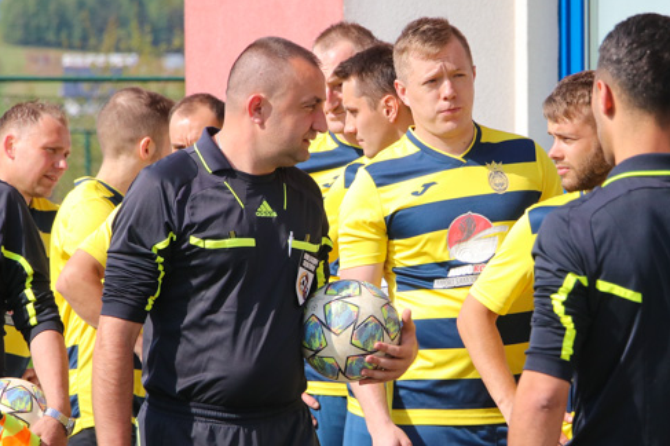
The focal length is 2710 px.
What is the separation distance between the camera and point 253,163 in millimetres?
8975

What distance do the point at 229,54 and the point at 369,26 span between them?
1.38 m

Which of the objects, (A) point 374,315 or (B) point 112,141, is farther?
(B) point 112,141

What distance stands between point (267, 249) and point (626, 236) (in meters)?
2.56

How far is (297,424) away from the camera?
9.07 meters

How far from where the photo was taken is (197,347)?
868 cm

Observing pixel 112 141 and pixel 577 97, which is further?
pixel 112 141

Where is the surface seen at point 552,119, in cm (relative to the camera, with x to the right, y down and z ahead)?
(75, -36, 935)

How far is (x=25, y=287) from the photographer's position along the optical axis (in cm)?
1031

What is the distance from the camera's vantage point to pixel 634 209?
6.49 m

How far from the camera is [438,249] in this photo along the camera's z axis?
33.0ft

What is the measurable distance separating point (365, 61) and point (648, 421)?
527cm

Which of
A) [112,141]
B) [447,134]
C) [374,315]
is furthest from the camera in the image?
[112,141]

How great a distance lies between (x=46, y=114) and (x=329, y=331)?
4752mm

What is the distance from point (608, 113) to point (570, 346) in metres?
0.67

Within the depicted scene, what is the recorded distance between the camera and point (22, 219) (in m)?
10.4

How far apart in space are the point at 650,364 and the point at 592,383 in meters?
0.19

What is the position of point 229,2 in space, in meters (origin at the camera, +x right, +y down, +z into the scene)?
(-0.72, -1.51, 18.62)

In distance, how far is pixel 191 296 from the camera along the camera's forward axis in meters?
8.74

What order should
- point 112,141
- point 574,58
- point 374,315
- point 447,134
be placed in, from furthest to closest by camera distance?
point 574,58 > point 112,141 > point 447,134 > point 374,315

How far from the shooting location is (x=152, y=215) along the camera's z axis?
858cm

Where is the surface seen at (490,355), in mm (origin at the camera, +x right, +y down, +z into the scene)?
(506, 432, 8816)

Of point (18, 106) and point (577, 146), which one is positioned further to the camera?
point (18, 106)
